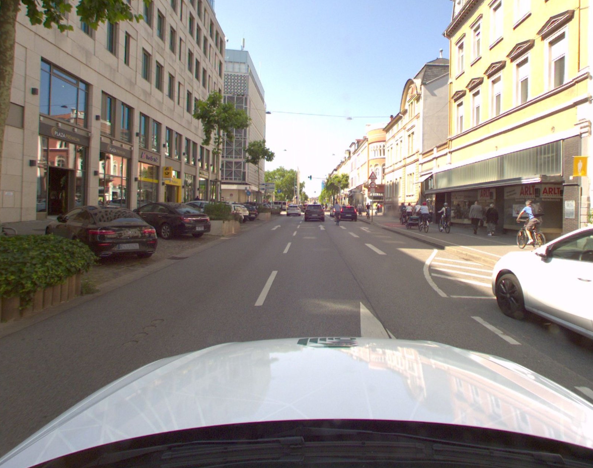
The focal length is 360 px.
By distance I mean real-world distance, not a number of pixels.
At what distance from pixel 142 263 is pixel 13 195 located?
36.0 feet

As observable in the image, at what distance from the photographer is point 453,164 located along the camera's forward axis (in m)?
24.8

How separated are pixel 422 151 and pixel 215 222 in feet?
76.3

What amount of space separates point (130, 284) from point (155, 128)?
26931 mm

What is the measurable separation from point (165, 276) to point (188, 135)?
32.9m

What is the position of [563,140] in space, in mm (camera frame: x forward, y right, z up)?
(13569, 10875, 3744)

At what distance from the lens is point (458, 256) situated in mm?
11713

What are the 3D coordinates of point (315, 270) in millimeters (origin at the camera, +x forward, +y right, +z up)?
(8270, 461, -816)

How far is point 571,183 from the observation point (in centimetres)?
1319

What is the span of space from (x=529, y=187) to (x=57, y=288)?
1813 centimetres

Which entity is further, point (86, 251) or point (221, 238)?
point (221, 238)

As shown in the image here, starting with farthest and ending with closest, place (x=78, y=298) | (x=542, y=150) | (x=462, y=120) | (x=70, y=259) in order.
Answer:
(x=462, y=120), (x=542, y=150), (x=78, y=298), (x=70, y=259)

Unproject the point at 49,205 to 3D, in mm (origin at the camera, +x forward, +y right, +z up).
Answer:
(28494, -18575, 2266)

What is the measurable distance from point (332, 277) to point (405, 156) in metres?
34.5

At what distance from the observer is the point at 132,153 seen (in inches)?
1048

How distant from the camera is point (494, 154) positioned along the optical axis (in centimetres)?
1897

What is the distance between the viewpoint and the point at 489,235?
1745 centimetres

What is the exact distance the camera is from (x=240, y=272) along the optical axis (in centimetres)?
831

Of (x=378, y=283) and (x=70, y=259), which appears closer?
(x=70, y=259)

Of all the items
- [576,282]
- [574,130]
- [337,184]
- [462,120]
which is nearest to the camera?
[576,282]

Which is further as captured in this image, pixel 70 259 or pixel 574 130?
pixel 574 130

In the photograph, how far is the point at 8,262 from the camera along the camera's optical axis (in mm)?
5141

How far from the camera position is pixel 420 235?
705 inches
